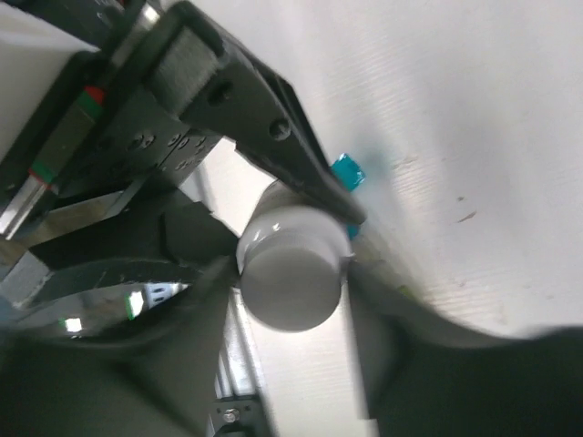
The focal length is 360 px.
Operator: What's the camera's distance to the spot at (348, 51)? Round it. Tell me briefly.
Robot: Somewhere near 0.32 m.
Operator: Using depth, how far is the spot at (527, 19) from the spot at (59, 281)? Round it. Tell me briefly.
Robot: Approximately 0.34 m.
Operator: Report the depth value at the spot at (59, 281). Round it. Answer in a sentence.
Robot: That's 0.10 m.
